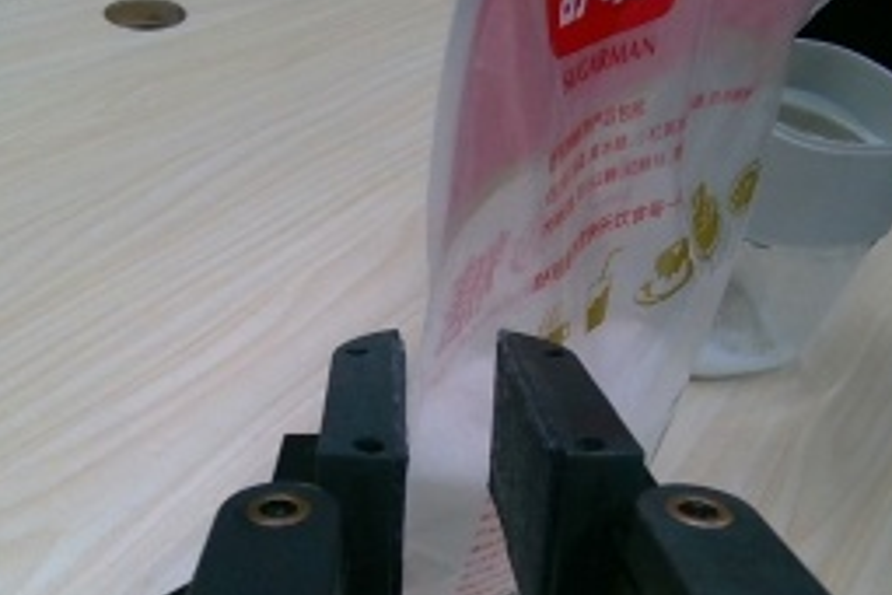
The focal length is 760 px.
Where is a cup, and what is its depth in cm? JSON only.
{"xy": [865, 180], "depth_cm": 22.8}
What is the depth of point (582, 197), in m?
0.130
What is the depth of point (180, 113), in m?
0.392
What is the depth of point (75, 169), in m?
0.348
